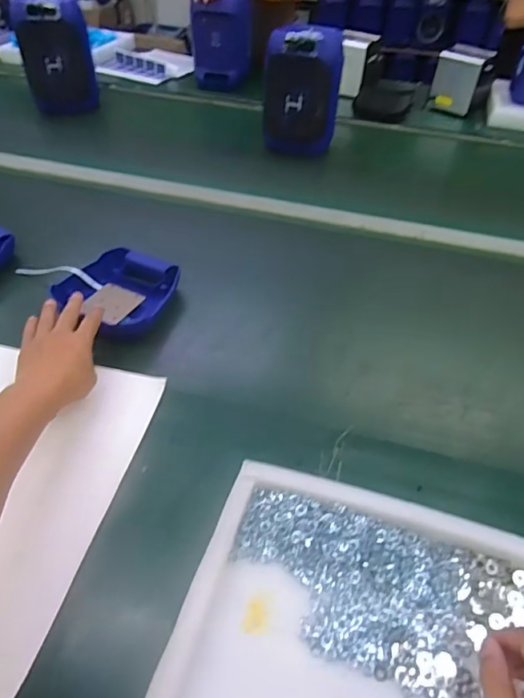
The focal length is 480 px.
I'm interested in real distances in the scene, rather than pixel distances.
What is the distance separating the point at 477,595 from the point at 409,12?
275.7cm

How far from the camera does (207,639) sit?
1.392ft

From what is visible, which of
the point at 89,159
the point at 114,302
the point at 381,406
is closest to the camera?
the point at 381,406

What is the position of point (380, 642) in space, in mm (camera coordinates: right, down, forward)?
(107, 266, 431)

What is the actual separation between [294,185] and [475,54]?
570 mm

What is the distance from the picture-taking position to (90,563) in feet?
1.589

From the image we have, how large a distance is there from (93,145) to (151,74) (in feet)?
1.218

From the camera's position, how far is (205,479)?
554 millimetres

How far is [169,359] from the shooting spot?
2.300ft

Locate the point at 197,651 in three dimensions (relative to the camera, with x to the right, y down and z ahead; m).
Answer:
(-0.056, 0.266, 0.417)

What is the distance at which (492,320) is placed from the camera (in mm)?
800

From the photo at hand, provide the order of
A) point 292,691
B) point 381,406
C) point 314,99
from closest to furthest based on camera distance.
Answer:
1. point 292,691
2. point 381,406
3. point 314,99

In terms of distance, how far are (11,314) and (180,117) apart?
827 mm

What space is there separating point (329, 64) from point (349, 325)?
23.73 inches

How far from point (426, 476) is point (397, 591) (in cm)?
15.2

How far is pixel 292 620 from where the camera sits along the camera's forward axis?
0.442 metres

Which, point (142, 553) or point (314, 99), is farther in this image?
point (314, 99)

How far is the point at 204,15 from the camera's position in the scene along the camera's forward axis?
128.7 centimetres

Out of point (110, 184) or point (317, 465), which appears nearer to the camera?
point (317, 465)

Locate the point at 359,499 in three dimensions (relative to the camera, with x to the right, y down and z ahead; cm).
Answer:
(10.5, 16.3, 51.5)

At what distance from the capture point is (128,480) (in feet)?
1.805

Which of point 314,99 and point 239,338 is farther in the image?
point 314,99

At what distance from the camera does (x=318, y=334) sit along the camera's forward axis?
0.783 m
